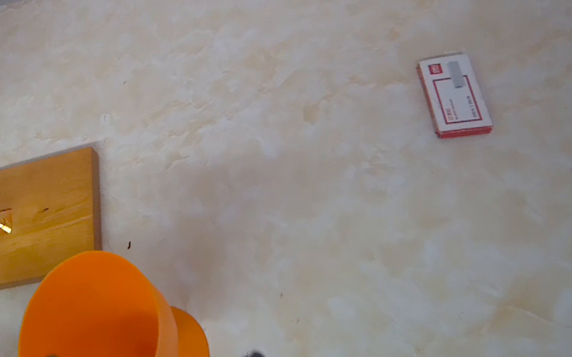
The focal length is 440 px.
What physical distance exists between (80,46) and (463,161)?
0.427 meters

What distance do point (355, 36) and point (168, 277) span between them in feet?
0.969

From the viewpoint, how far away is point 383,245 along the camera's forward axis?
41.1 cm

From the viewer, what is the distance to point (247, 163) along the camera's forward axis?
0.440m

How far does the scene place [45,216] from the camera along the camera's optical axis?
15.88 inches

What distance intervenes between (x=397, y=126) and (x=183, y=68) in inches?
8.74

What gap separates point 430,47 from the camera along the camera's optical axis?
0.477m

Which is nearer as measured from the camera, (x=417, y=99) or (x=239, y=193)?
(x=239, y=193)

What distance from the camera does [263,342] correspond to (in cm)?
38.4

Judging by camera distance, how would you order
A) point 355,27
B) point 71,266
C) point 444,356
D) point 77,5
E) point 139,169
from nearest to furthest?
point 71,266 < point 444,356 < point 139,169 < point 355,27 < point 77,5

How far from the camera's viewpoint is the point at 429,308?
0.394m

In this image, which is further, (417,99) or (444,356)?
(417,99)

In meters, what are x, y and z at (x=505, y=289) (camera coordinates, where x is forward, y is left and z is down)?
(0.399, -0.150, 0.073)

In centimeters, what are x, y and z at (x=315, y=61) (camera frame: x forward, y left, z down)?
(47.8, -2.7, -11.4)

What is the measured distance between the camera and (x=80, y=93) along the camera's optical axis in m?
0.479

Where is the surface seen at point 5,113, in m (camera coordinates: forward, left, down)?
(0.475, 0.346, -0.073)

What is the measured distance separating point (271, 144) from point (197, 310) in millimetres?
161

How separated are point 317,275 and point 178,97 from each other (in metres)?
0.219

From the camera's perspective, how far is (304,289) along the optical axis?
0.399 metres

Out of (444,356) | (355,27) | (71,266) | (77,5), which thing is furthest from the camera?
(77,5)

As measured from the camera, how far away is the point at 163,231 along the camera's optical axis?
0.417 metres

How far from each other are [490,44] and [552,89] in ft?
0.195

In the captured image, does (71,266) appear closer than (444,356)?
Yes
